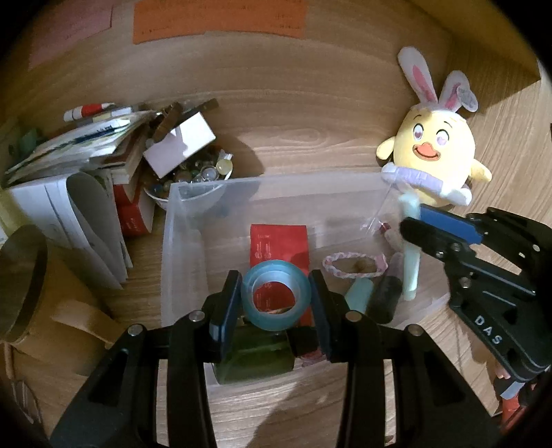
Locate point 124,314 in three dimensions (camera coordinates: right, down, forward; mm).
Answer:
(-146, 89, 151)

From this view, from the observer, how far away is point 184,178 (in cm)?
19.8

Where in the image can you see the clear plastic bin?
[179,220]

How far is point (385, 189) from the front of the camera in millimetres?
243

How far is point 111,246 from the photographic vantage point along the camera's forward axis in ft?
0.500

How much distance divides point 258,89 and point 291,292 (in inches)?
9.44

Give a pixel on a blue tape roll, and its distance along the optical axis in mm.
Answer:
(276,299), 166 mm

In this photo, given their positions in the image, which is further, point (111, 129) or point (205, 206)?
point (205, 206)

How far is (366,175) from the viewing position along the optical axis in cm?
21.8

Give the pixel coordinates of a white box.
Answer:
[179, 145]

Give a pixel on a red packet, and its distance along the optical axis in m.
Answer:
(279, 241), 0.197 m

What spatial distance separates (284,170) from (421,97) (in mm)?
288

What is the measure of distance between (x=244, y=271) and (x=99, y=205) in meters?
0.150

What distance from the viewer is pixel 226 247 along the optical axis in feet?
0.723

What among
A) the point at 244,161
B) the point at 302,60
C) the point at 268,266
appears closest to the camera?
the point at 268,266

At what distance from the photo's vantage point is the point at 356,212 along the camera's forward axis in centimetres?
26.1

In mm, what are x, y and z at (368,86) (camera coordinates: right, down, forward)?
(148, -216, 261)

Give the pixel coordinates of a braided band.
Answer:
[351, 265]

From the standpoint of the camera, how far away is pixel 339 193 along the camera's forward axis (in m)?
0.227

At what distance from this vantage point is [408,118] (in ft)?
0.907

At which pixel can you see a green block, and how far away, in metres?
(255,355), 0.114 metres

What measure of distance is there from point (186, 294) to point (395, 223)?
25.1cm

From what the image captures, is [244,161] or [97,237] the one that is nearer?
[97,237]
